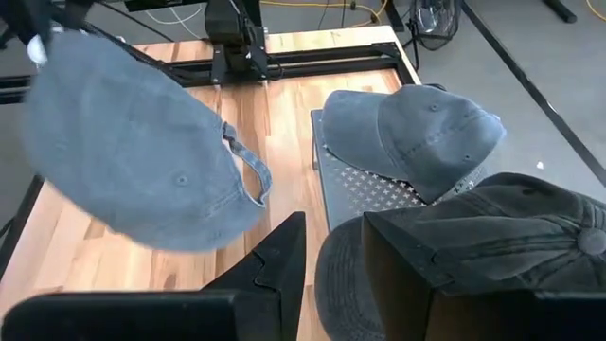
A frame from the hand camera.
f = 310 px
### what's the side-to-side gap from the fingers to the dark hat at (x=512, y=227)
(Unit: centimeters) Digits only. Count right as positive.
13.4

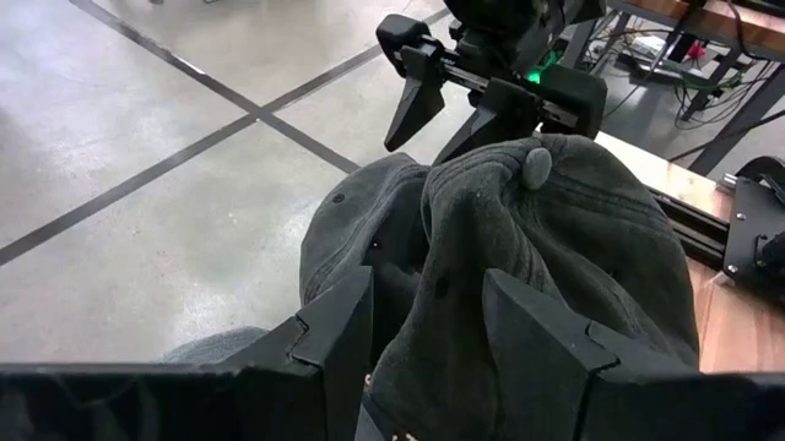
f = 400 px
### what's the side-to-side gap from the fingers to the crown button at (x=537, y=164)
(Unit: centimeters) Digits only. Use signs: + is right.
4.7

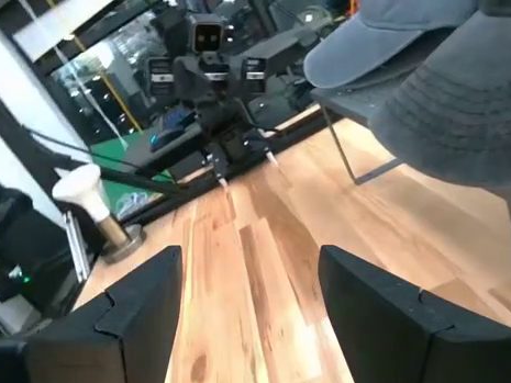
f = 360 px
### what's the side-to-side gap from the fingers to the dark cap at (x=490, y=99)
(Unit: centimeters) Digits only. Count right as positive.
9.9

